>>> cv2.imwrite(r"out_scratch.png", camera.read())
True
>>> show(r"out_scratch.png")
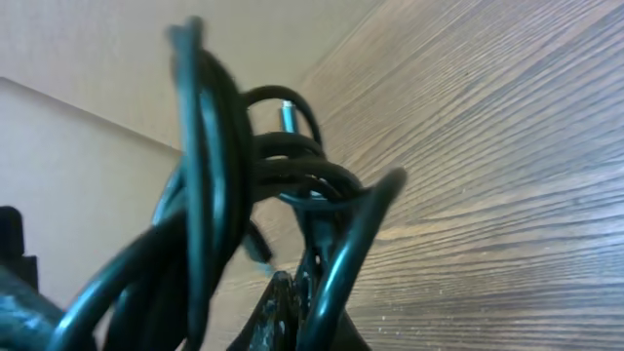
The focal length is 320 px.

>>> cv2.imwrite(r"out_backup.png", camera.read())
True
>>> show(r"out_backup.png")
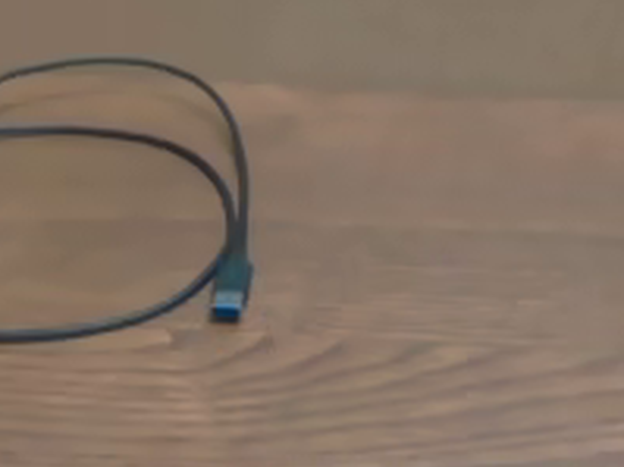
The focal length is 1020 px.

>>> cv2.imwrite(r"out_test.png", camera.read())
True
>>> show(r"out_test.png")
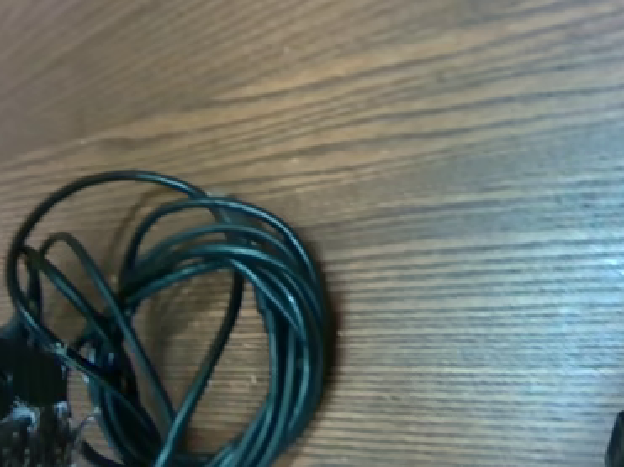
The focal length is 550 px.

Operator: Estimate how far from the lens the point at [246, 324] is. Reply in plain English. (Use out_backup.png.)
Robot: Estimated at 16.2 inches.
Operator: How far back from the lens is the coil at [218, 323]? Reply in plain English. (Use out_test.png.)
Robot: Around 9.4 inches.
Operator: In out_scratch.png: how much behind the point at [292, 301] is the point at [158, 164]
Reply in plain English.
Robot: 34.7 inches, approximately.
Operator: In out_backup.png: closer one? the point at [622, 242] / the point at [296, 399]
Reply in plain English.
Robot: The point at [296, 399] is nearer the lens.
